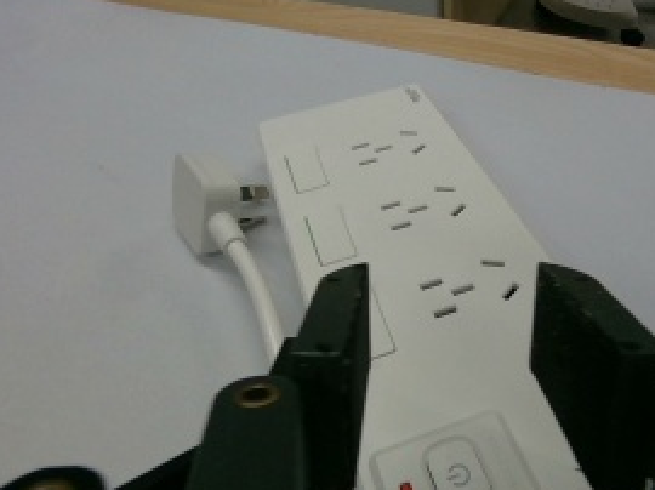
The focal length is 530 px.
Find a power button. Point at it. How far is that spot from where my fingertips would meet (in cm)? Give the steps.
Where the fingertips would meet: at (448, 302), depth ≈ 11.2 cm
Power button: at (459, 476), depth ≈ 13.3 cm
Ahead = object depth − fingertip depth = 13.3 − 11.2 = 2.1 cm
Right of the fingertips ≈ 0.5 cm
Down from the fingertips ≈ 4.6 cm
Straight-line distance = √(ahead² + right² + down²) = √(2.1² + 0.5² + 4.6²) = 5.1 cm
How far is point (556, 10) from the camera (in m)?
1.591
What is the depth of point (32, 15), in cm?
44.0
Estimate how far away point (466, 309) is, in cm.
17.1
